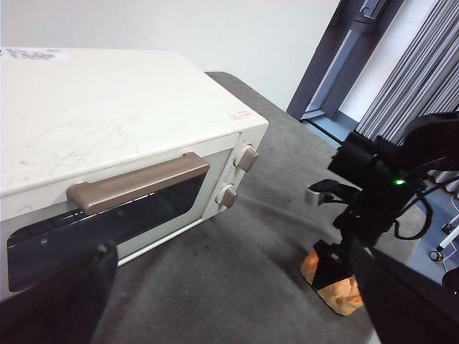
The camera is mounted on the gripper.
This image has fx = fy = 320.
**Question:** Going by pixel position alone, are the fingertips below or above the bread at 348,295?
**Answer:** above

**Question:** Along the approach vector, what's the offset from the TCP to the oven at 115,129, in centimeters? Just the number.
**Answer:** 19.4

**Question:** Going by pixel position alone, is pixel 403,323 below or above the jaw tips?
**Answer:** below

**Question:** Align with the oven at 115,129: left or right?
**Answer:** left

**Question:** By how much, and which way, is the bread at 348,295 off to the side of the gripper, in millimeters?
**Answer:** right 166

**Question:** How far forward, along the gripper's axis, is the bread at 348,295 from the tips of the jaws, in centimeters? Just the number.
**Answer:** 28.4

